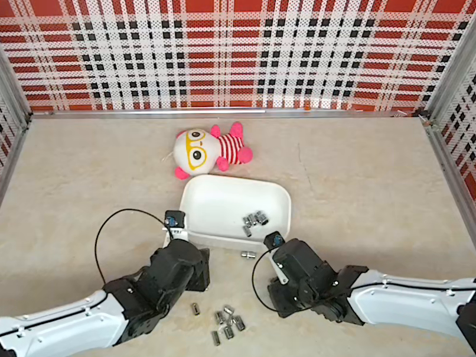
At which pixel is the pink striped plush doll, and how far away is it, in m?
(196, 151), 1.054 m
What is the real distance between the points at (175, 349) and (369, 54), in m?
0.86
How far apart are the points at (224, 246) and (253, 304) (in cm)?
13.4
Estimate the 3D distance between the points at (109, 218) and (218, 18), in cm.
58.9
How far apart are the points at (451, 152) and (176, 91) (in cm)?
78.8
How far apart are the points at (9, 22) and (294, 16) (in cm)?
69.7
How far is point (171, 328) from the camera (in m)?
0.86
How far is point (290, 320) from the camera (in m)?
0.87
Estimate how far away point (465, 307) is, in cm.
47.9
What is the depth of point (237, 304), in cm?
88.7
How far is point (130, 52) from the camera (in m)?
1.14
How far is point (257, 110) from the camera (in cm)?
130.4
